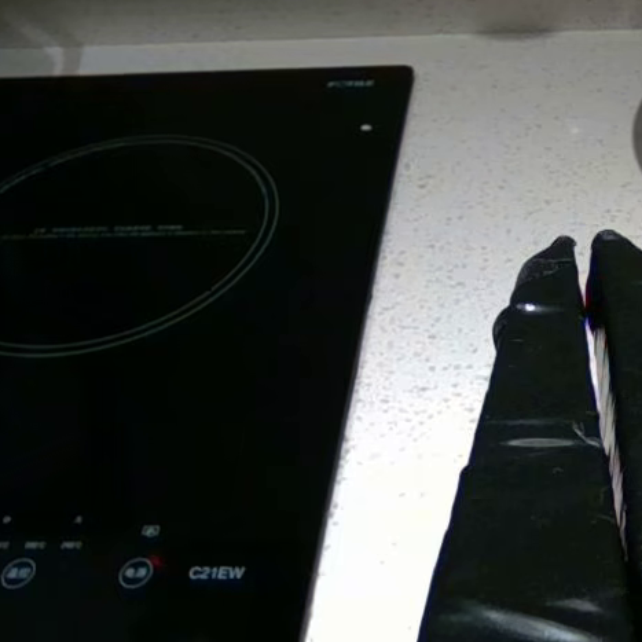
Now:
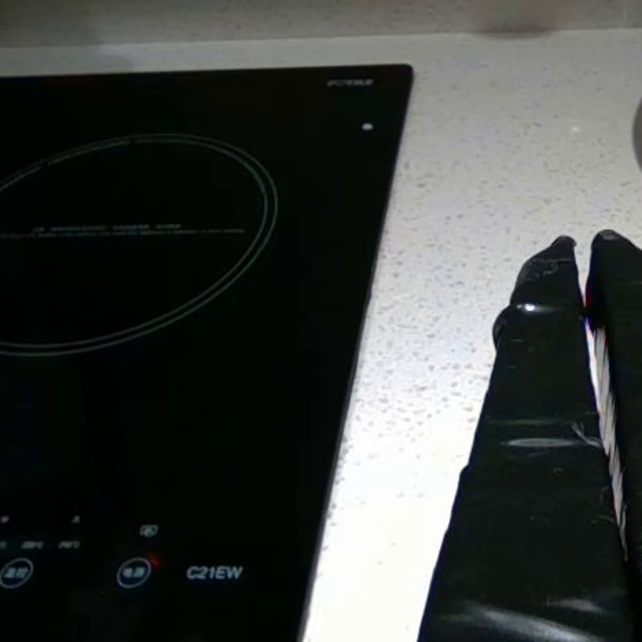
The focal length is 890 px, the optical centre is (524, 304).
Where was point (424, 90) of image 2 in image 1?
[424, 91]
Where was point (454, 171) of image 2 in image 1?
[455, 172]
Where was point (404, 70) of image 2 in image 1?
[405, 71]
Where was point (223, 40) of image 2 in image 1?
[224, 41]
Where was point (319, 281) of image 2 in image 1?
[320, 281]
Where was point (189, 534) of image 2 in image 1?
[191, 534]
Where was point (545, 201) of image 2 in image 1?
[545, 202]
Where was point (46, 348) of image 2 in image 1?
[47, 349]
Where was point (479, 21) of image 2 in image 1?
[479, 22]
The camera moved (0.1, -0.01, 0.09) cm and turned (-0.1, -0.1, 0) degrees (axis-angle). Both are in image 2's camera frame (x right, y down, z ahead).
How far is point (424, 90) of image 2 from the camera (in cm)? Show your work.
In image 1: (424, 91)
Lens distortion: small
Corrected for the turn = (424, 91) rotated by (0.1, 0.1, 0) degrees = (426, 89)
Shift in x = 426 - 424 = 2 px, too small to triangulate
Estimated depth: about 50.2 cm
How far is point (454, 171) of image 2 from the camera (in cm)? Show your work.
In image 1: (455, 172)
Lens distortion: small
Corrected for the turn = (455, 172) rotated by (0.1, 0.1, 0) degrees = (457, 170)
Shift in x = 457 - 454 = 3 px, too small to triangulate
Estimated depth: about 45.2 cm
